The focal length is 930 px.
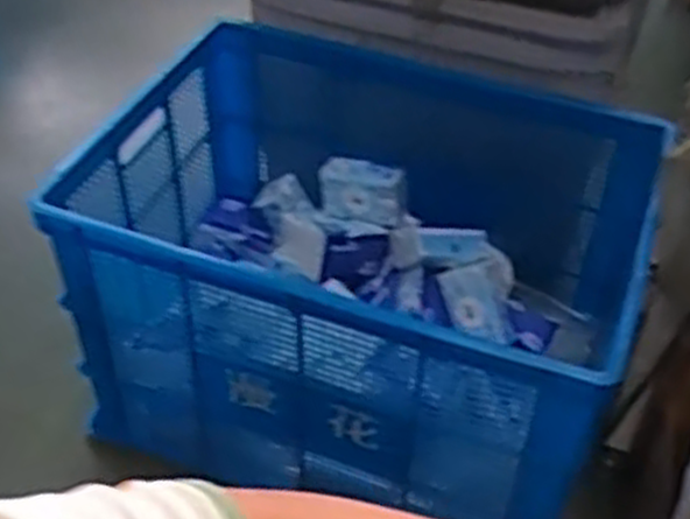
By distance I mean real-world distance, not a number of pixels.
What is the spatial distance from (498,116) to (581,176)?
0.566 ft

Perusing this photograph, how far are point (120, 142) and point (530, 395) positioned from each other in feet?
2.134

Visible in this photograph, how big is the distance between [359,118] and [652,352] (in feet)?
2.095

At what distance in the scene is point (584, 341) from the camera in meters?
1.556

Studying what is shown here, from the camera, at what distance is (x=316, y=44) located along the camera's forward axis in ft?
4.956

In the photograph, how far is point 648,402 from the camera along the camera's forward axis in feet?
4.270

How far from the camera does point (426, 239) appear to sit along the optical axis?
151.5 centimetres

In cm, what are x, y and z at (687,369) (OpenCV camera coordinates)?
(45.4, 14.5, 122.2)

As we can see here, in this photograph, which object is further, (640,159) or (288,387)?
(640,159)

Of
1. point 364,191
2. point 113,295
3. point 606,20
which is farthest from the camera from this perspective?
point 364,191

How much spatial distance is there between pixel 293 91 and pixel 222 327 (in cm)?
45.9

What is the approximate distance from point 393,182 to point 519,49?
290 millimetres

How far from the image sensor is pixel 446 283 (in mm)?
1509

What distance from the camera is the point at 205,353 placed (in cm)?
130.5

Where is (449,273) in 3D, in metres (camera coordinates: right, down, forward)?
(0.172, 0.023, 1.520)

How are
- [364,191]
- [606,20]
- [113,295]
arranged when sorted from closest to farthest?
[113,295] < [606,20] < [364,191]

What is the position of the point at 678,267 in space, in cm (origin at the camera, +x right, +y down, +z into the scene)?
(40.6, 1.0, 112.2)

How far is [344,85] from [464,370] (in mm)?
590

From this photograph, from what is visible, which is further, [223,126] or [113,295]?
[223,126]

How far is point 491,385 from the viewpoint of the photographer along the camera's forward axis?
45.17 inches

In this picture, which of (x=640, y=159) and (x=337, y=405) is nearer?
(x=337, y=405)

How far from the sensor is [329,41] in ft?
4.926

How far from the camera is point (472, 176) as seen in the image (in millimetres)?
1634
